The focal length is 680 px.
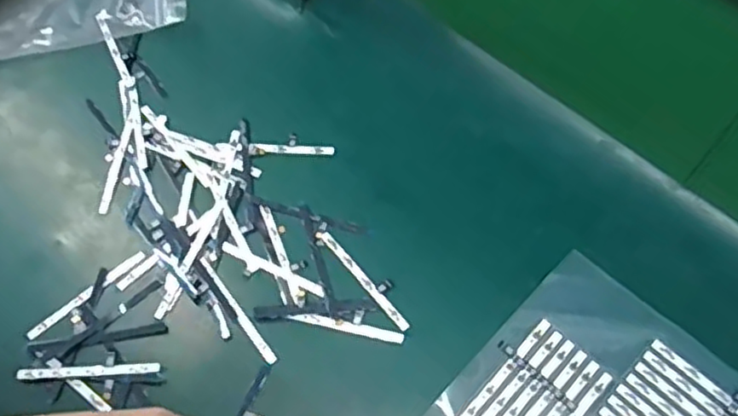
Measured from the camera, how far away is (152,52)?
1.218ft

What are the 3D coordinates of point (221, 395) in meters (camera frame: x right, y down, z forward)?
(-0.063, 0.080, 0.288)

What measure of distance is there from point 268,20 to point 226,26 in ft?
0.078

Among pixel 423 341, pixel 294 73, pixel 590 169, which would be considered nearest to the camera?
pixel 423 341

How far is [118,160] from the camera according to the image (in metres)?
0.341

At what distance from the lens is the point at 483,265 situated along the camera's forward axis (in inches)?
12.29

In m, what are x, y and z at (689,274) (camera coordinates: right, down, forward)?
(0.146, 0.030, 0.309)

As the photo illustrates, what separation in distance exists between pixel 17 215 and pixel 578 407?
0.273m

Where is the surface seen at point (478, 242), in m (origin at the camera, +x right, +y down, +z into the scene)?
(0.051, 0.016, 0.318)

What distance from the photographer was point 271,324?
0.988ft

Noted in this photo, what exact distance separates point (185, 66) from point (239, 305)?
14.0 cm

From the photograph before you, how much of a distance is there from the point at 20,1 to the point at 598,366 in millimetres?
362

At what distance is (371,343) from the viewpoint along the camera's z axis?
0.977 feet

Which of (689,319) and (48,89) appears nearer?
(689,319)

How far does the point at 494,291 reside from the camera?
1.006 feet

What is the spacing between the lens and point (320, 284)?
30.9 centimetres

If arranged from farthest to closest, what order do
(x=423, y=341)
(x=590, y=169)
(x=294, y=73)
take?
1. (x=294, y=73)
2. (x=590, y=169)
3. (x=423, y=341)

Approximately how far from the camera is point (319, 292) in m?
0.307

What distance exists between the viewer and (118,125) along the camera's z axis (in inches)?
13.80

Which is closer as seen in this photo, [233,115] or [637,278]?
[637,278]

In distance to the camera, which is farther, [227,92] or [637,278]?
[227,92]

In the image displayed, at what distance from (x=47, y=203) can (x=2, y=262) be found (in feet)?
0.112

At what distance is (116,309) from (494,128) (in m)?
0.200
